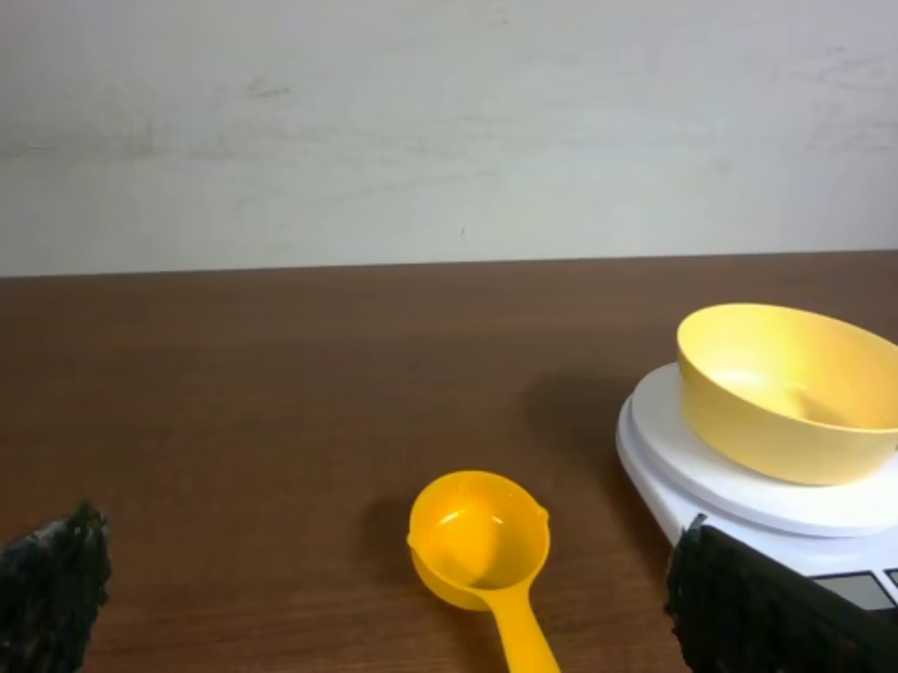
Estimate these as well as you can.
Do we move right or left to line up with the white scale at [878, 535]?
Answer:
right
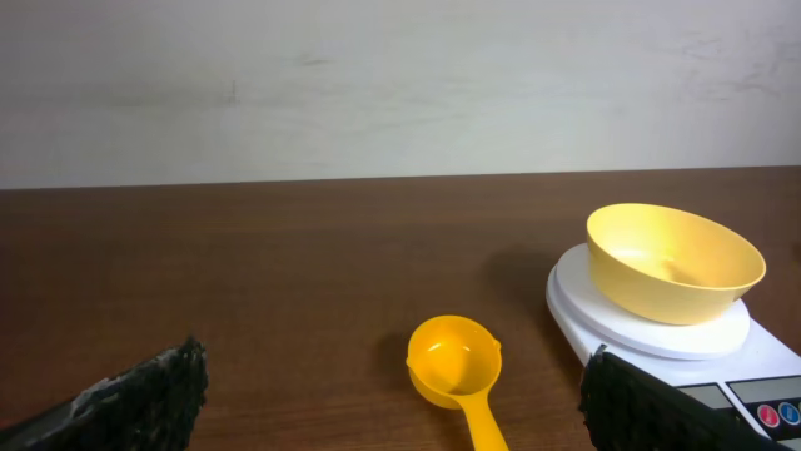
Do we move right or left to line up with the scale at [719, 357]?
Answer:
right
